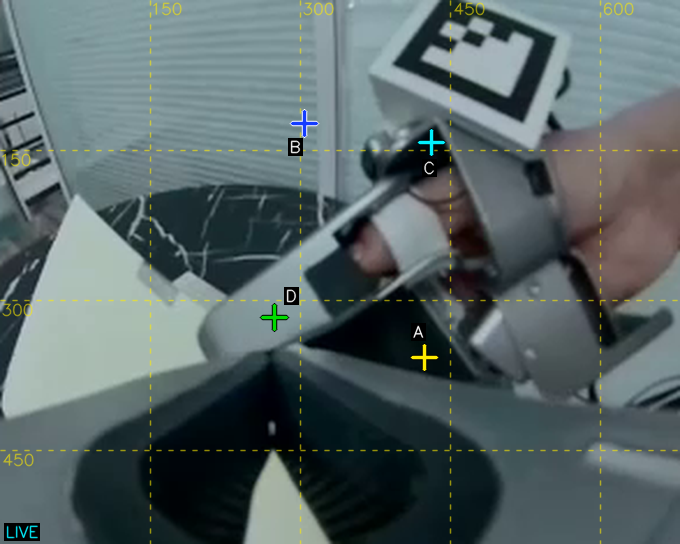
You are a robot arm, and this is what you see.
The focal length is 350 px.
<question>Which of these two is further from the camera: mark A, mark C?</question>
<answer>mark A</answer>
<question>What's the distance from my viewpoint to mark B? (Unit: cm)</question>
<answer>59.6</answer>
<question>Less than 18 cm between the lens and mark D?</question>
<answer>yes</answer>
